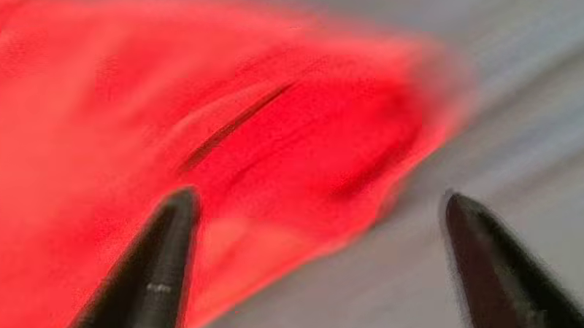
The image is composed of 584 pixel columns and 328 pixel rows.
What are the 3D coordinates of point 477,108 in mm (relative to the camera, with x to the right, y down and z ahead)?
(90, -27, 233)

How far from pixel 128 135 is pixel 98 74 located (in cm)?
3.2

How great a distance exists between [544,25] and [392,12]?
0.073 meters

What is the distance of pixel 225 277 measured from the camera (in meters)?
0.221

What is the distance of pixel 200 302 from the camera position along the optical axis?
0.222 m

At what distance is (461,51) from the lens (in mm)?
235

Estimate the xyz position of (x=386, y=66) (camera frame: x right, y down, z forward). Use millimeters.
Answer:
(45, -46, 227)

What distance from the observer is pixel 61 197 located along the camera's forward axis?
0.231m

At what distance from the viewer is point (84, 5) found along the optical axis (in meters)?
0.234

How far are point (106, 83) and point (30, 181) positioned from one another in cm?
6.4

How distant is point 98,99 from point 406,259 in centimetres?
17.1

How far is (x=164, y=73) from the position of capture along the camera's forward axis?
22.7cm

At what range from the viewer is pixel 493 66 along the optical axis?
0.233 m

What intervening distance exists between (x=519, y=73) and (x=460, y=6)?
0.043m

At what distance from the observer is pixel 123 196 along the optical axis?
0.230 m

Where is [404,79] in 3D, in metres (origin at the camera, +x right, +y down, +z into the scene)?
(0.054, -0.040, 0.230)

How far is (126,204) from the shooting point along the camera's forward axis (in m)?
0.230

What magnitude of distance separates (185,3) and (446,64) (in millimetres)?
133
